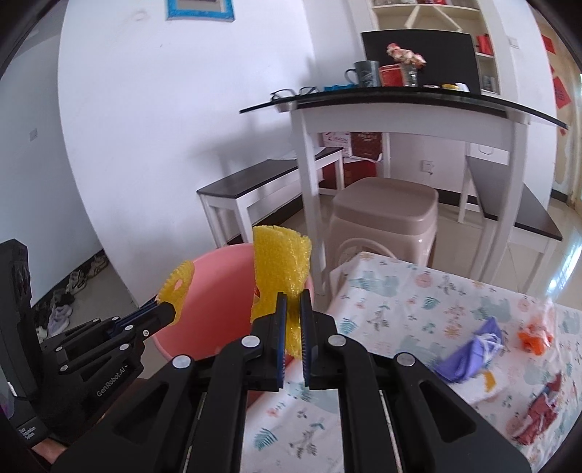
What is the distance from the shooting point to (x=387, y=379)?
6.3 centimetres

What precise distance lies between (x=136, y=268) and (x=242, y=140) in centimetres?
84.7

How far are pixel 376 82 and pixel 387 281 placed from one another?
62.8 centimetres

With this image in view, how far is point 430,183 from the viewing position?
1438 mm

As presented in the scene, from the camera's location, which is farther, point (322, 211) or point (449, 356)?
point (322, 211)

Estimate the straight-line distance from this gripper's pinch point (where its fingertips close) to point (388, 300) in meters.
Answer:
0.182

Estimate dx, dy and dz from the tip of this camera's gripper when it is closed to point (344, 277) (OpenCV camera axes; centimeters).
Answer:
(8.4, 2.4, 22.5)

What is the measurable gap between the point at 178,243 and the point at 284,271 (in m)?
0.988

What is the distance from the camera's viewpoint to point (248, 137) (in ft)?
3.772

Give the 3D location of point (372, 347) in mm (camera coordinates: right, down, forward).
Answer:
(87, 116, 211)

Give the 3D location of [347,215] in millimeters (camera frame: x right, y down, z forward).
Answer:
(139, -61, 552)

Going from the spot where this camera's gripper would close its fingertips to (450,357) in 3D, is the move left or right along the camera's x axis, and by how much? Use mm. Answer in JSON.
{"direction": "right", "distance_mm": 161}

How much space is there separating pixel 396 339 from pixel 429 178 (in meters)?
1.633

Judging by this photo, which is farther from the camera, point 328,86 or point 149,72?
point 328,86

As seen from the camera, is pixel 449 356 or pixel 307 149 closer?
pixel 449 356

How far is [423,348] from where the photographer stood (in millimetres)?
192

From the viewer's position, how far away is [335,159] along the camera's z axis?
1319mm

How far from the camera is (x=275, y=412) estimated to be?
16.3cm

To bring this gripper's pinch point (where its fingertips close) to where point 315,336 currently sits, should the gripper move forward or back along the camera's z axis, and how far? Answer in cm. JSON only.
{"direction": "back", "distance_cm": 4.8}

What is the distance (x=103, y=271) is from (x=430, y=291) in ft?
6.782

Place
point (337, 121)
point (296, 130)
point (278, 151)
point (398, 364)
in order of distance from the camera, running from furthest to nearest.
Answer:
point (278, 151) > point (296, 130) > point (337, 121) > point (398, 364)

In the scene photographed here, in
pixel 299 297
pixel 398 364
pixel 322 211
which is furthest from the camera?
pixel 322 211

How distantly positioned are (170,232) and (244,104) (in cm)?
78.9

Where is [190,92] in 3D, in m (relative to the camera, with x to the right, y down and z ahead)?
(-0.470, -0.683, 0.793)

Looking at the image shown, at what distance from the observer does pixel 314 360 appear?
71mm

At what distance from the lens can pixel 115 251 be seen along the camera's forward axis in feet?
2.355

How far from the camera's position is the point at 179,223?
945mm
